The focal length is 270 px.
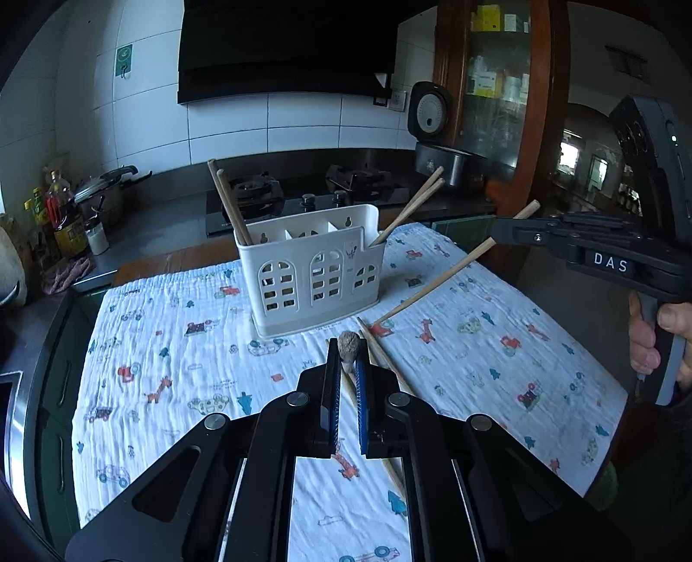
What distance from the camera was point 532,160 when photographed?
828 mm

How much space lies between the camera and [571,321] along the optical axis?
5.314 feet

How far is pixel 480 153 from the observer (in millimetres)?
1102

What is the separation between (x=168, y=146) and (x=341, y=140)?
0.767 metres

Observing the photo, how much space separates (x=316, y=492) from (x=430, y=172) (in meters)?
1.133

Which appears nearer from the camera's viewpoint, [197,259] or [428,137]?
[197,259]

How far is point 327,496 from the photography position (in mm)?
188

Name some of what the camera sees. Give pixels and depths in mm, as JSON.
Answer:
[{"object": "chopstick", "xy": [379, 352], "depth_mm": 338}]

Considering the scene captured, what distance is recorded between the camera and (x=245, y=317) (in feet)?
1.245

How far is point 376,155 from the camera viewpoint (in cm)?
121.6

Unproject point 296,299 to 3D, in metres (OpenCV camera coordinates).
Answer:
(-0.066, 0.025, 0.335)

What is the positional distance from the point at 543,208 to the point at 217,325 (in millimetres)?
1396

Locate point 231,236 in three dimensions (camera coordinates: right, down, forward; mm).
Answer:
(-300, -109, 627)

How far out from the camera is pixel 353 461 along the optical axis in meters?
0.221

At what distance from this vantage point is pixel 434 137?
1.131 m

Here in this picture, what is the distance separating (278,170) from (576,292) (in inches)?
110.68

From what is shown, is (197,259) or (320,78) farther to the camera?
(320,78)

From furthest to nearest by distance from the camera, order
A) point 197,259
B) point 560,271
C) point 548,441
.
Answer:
1. point 560,271
2. point 197,259
3. point 548,441
